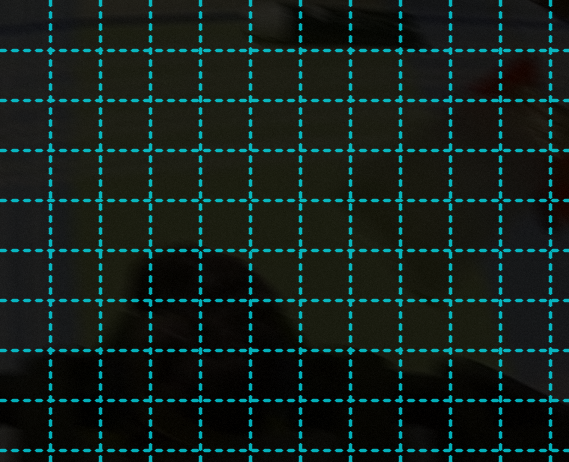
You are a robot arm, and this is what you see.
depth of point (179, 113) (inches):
8
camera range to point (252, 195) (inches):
8
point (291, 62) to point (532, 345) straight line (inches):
6
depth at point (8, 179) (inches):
7
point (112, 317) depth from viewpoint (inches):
7
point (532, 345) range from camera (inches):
8
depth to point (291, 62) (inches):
9
